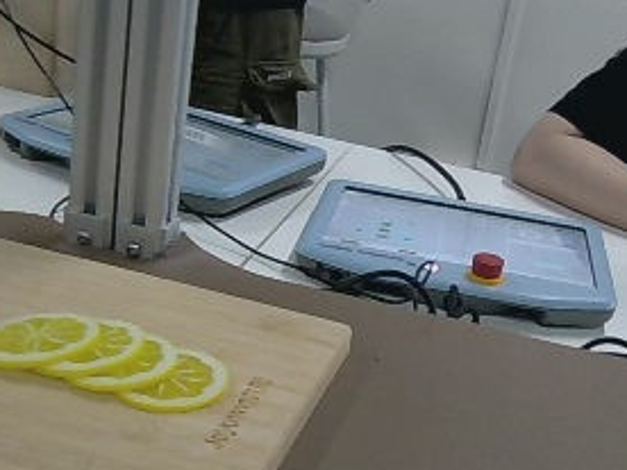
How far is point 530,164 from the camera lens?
127.6 cm

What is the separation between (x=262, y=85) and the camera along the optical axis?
170.7 centimetres

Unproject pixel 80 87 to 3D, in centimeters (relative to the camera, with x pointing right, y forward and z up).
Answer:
(-13.7, 65.5, 8.7)

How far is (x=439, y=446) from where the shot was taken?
534 millimetres

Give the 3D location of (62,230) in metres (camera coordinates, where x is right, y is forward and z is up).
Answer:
(-0.159, 0.701, 0.002)

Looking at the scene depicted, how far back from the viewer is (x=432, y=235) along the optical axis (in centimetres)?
102.8

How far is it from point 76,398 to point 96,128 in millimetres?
212

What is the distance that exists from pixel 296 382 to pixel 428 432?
7.4 cm

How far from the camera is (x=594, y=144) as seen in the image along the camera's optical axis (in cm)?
126.9

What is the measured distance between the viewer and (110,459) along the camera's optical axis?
18.15 inches

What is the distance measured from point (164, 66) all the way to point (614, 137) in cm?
77.6

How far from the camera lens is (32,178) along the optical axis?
3.563ft

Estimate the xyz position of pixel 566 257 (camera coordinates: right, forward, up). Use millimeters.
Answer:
(249, 1015, -22)

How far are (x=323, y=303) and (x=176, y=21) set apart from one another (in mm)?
191

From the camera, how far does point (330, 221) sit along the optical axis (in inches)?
40.31

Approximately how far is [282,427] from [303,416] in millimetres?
25

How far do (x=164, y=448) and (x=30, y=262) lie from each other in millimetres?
200

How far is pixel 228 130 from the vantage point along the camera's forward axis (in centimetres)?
123.4
